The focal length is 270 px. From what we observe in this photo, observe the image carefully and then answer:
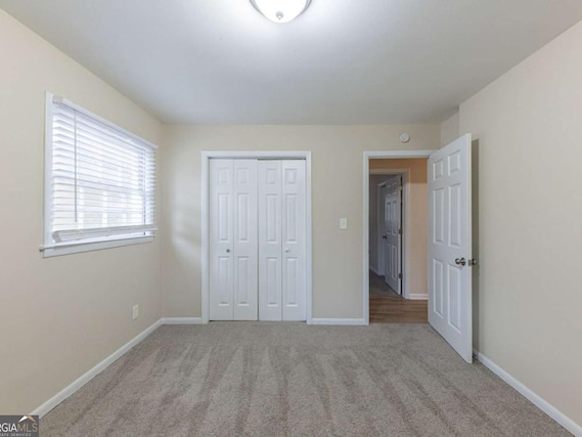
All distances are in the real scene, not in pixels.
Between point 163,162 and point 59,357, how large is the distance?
2130 mm

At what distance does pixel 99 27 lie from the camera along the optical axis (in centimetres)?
164

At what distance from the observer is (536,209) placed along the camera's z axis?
179 cm

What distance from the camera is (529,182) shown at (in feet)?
6.05

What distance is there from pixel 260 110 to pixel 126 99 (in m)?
1.25

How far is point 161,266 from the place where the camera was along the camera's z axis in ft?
10.7

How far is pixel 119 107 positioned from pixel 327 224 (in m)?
2.38

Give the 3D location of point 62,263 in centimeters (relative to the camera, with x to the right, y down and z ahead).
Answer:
(-158, 31, 195)

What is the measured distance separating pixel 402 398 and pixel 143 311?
2.58 meters

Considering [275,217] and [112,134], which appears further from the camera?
[275,217]

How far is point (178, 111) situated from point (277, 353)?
2.62m

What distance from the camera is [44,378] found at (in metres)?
1.80

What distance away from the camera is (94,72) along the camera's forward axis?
2.16 m

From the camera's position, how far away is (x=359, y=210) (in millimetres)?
3205

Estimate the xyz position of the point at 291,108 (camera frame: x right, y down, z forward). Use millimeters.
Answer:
(5, -1115, 2760)

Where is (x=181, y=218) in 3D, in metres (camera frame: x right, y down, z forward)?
(-1.30, 0.00, 3.29)

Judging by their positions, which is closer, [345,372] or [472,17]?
[472,17]

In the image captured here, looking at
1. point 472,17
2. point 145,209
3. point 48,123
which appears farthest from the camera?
point 145,209

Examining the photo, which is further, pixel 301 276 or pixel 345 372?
pixel 301 276

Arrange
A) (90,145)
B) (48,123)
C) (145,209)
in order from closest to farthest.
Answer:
(48,123) < (90,145) < (145,209)

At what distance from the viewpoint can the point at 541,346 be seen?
1745 mm

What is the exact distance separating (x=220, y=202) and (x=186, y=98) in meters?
1.21

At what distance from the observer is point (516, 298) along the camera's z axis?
1.96m
